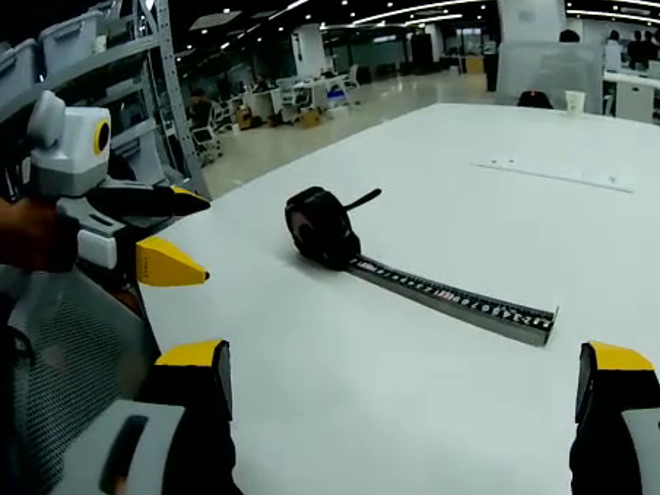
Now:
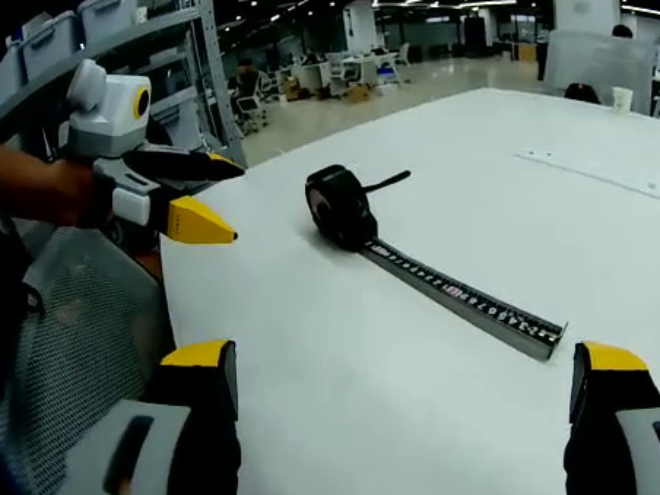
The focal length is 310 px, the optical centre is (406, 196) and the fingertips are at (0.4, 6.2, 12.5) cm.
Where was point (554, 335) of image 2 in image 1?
[547, 321]
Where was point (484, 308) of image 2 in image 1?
[477, 307]
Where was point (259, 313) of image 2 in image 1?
[253, 339]
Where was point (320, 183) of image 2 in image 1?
[302, 205]
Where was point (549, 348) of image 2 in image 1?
[544, 333]
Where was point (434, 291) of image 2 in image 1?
[425, 298]
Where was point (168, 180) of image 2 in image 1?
[133, 218]
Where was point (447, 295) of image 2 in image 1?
[439, 300]
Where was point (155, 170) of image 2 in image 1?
[119, 208]
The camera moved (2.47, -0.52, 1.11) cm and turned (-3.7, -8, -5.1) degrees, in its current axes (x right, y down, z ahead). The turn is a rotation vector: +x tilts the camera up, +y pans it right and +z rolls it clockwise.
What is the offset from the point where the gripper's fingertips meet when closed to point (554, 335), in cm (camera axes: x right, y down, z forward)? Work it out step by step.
Match in image 1: (547, 321)
Lens distortion: too large to triangulate
Depth ≈ 19.6 cm
Right of the camera ≈ 11.1 cm
Down from the camera ≈ 10.4 cm
From the fingertips = (right, down, depth) − fingertips = (11.1, 10.4, 19.6) − (0.4, 6.2, 12.5) = (10.7, 4.2, 7.1) cm
Between the fingers? no
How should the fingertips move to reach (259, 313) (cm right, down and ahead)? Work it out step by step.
Match in image 1: (253, 339)
Lens distortion: too large to triangulate
Depth ≈ 26.3 cm
Right of the camera ≈ -14.4 cm
Down from the camera ≈ 11.4 cm
From the fingertips = (right, down, depth) − fingertips = (-14.4, 11.4, 26.3) − (0.4, 6.2, 12.5) = (-14.8, 5.2, 13.8) cm
Between the fingers? no
